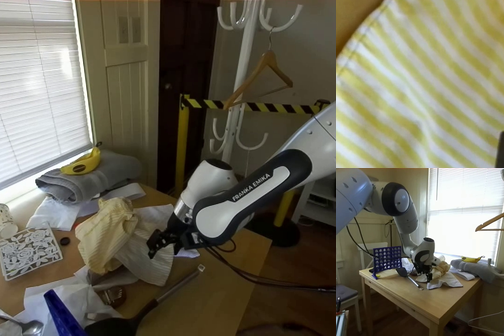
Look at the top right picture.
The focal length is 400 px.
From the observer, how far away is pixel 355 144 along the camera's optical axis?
0.566 feet

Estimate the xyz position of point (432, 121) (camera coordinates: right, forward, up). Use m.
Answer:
(0.005, 0.189, -0.017)

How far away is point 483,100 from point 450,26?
3.9 cm

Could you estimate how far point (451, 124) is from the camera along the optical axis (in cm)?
19.3

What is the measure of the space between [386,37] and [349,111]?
0.034 m

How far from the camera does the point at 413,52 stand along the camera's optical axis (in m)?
0.176

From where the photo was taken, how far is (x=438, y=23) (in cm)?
17.7

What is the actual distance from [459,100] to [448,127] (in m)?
0.013

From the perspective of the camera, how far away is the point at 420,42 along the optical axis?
17.6 cm

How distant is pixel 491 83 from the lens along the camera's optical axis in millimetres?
198

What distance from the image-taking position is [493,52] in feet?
0.639

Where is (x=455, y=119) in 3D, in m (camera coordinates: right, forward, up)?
(0.015, 0.194, -0.016)

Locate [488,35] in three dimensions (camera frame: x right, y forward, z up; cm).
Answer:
(2.9, 19.1, 2.1)

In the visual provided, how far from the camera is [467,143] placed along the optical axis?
7.69 inches

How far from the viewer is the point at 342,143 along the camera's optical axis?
0.553ft
